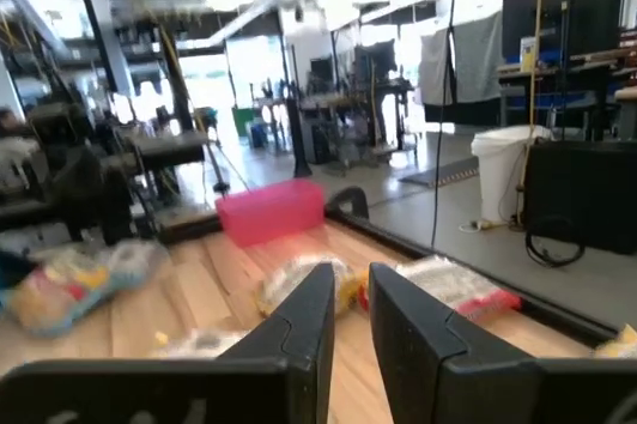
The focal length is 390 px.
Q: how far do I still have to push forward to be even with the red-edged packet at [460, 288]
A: Something like 10 in.
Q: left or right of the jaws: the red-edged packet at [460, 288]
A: The answer is right.
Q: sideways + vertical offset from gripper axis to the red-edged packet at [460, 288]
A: You'd move 5 in right and 6 in down.
